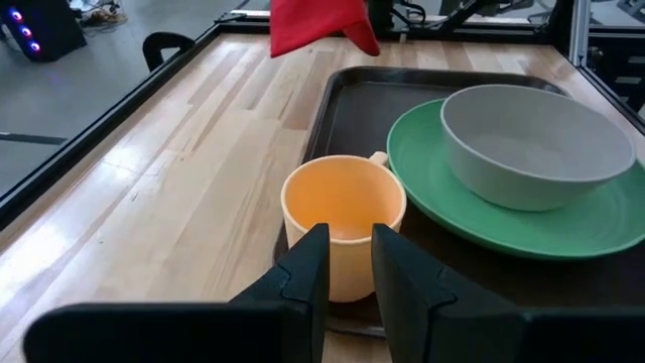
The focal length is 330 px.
If every pixel's x were replaced by width minus x, which side would the green plate near (592, 228) land on, right or left? -> Left
Which half of the photo, right or left, would you crop off to keep the part of the green plate near (592, 228)? -> Left
